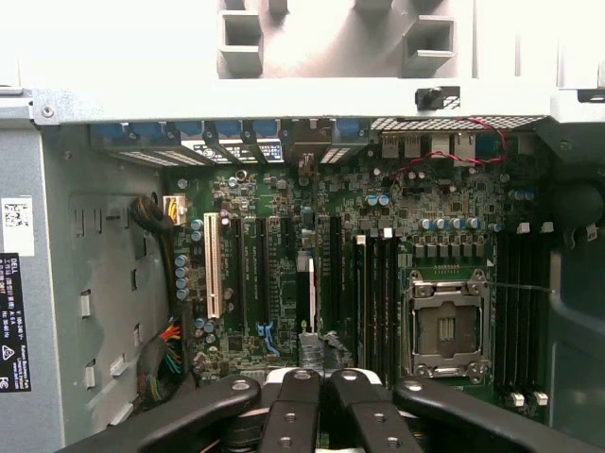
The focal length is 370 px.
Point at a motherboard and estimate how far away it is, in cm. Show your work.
Location: (360, 261)
Edge pixels: (177, 266), (546, 276)
Apparent span = √((546 - 177)² + (276 - 266)²) = 369 px
True span ≈ 31.5 cm
Depth = focal length × true span / apparent span = 370 × 31.5 / 369 = 31.6 cm
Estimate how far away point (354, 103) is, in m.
0.159
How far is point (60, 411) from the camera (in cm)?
17.1
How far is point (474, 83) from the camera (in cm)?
16.0
